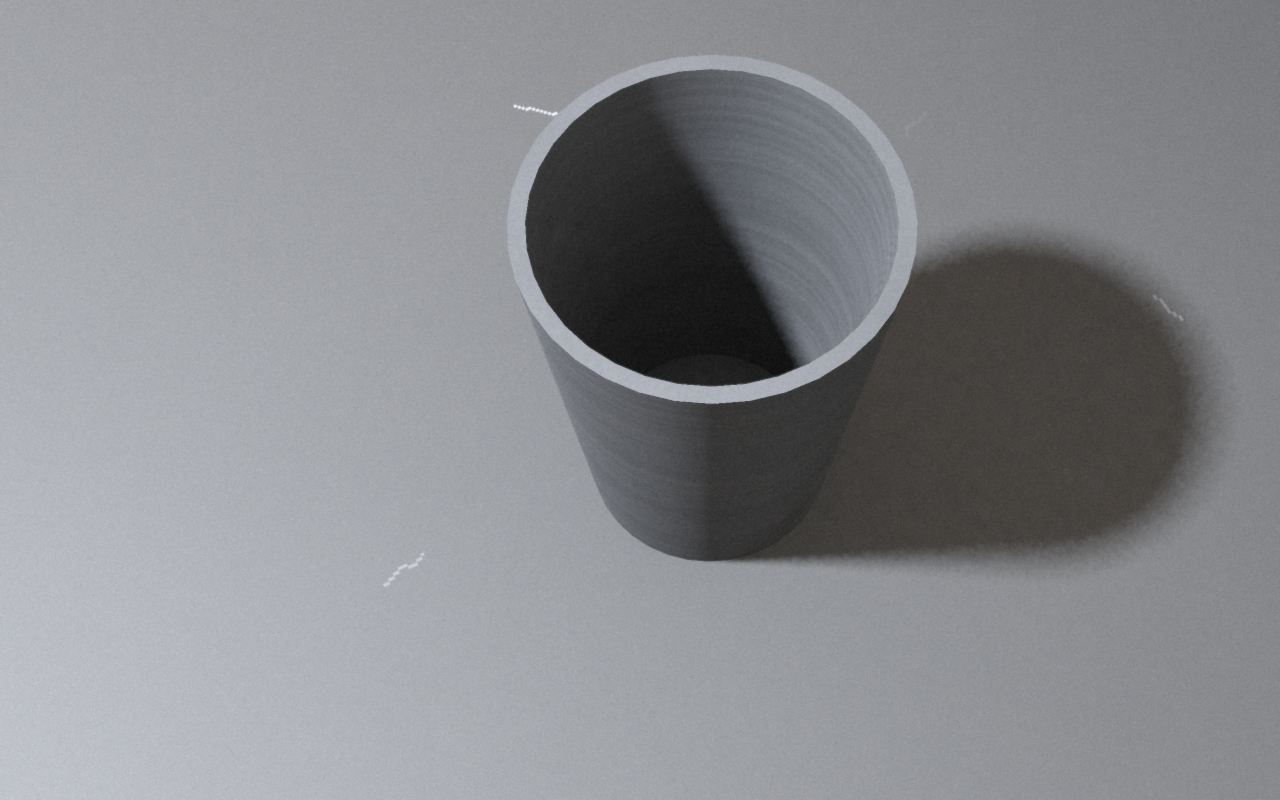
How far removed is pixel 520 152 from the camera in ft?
1.468

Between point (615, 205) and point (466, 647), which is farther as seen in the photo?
point (466, 647)

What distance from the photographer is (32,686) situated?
15.51 inches

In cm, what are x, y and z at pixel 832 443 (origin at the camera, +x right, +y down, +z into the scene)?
(3.4, 0.8, 36.8)

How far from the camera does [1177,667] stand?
0.390 meters

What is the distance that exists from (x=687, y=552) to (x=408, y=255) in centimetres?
9.2

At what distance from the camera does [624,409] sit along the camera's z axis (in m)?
0.333

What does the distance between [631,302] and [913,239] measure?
0.077 m

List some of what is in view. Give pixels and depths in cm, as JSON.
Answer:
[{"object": "cup", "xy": [711, 286], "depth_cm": 40.0}]

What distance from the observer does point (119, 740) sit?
389mm

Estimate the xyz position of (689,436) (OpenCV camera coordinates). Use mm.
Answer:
(8, 6, 336)

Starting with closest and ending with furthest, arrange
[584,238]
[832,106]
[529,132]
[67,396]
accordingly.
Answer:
[832,106]
[584,238]
[67,396]
[529,132]

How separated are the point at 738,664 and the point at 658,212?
3.42 inches

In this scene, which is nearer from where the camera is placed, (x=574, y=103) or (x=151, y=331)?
(x=574, y=103)

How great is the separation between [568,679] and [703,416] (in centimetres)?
8.6

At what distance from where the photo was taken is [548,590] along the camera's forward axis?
0.400m

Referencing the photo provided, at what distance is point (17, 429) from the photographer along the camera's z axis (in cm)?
41.9

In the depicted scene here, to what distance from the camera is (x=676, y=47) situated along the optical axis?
459mm
